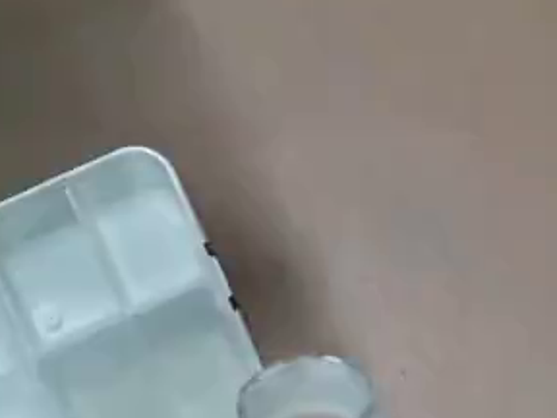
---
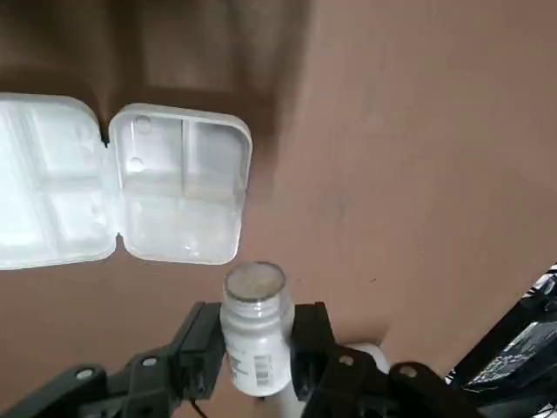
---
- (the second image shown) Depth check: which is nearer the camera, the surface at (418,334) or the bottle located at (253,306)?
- the bottle located at (253,306)
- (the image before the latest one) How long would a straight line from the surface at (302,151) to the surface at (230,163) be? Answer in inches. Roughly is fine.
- 1 in
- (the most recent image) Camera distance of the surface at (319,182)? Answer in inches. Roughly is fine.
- 10 in
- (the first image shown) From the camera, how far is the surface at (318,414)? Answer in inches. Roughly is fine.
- 5 in
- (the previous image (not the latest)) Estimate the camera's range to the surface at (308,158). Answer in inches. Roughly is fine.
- 12 in
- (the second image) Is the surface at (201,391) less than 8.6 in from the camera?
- yes
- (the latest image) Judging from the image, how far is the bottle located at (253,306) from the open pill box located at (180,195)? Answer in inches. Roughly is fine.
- 5 in
